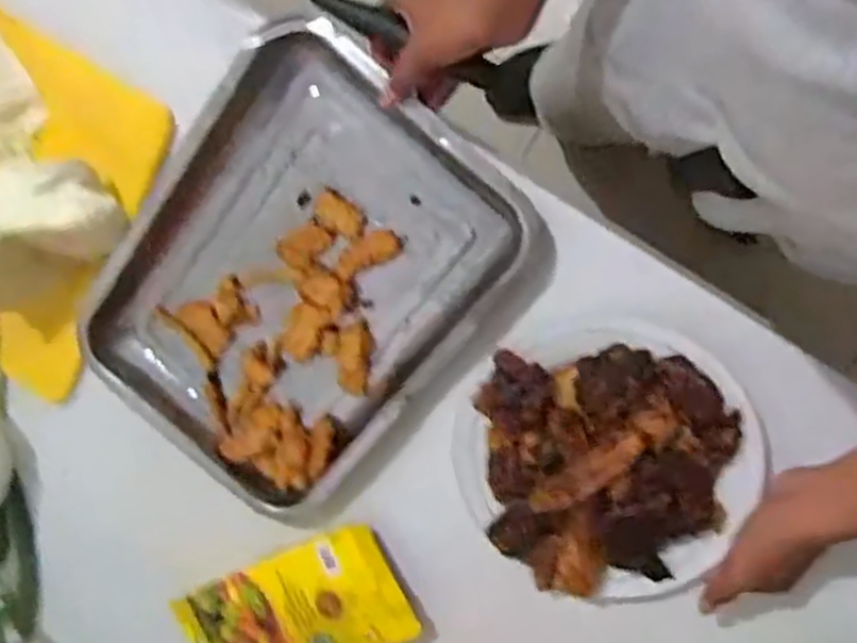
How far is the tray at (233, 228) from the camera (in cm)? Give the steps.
Endpoints: (433, 113), (150, 425)
True span: about 33.5 cm
Apparent span = sqrt((433 - 150)^2 + (425 - 113)^2) = 421 px
Focal length: about 800 px
Distance = focal length * true span / apparent span = 800 * 33.5 / 421 = 63.7 cm
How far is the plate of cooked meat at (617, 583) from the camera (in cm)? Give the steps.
Endpoints: (452, 460), (768, 460)
True span: about 23.3 cm
Apparent span = 768 - 452 = 316 px
Distance = focal length * true span / apparent span = 800 * 23.3 / 316 = 59.0 cm
